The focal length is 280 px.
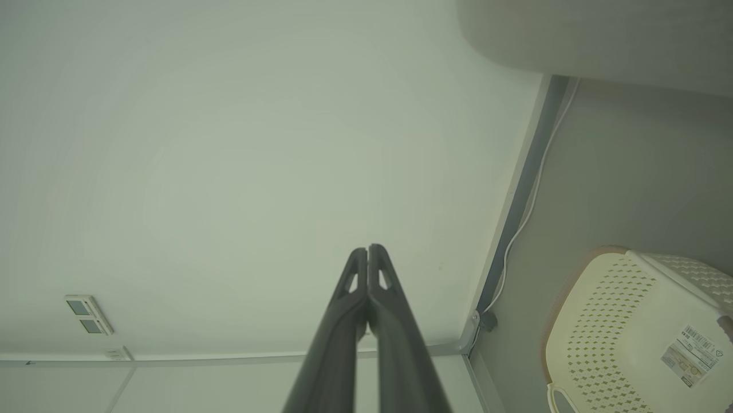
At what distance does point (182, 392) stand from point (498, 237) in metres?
1.13

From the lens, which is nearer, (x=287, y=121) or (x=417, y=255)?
(x=287, y=121)

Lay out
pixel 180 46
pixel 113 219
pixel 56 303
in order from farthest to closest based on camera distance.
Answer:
pixel 56 303, pixel 113 219, pixel 180 46

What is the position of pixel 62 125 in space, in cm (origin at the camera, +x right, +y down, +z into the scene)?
(-66.0, -22.8, 59.2)

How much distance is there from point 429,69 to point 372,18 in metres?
0.16

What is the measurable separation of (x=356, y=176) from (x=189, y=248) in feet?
1.62

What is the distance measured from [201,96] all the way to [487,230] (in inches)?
31.38

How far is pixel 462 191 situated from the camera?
0.77 m

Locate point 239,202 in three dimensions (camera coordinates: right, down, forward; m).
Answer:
(-0.316, -0.070, 0.716)

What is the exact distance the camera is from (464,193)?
0.77 meters

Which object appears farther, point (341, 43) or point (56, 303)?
point (56, 303)

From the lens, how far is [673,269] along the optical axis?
1.059ft

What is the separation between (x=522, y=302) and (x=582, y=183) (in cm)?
37.1

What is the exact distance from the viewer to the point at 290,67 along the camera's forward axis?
1.924 ft

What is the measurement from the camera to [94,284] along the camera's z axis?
2.636 ft

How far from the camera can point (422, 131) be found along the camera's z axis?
0.68 metres

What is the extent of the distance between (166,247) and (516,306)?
1007 millimetres

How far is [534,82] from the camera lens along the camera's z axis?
2.124ft

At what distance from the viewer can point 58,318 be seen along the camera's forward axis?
33.43 inches

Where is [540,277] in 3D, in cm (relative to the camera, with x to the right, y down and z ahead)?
(46.0, 12.5, 72.9)

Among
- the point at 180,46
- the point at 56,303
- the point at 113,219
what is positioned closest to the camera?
the point at 180,46

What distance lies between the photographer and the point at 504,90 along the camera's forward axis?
65.2cm

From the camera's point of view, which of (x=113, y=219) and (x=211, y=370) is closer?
(x=113, y=219)
